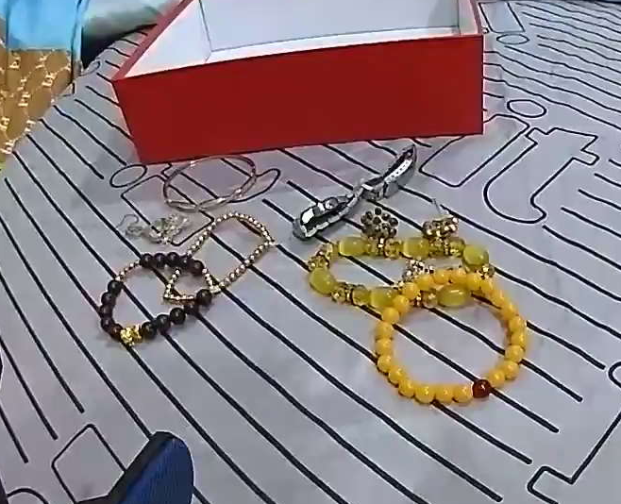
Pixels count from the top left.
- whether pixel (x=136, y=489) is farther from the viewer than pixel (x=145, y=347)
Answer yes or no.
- no
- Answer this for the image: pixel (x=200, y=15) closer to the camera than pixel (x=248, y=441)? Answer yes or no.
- no
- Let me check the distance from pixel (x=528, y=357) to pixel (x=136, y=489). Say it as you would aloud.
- eighteen centimetres
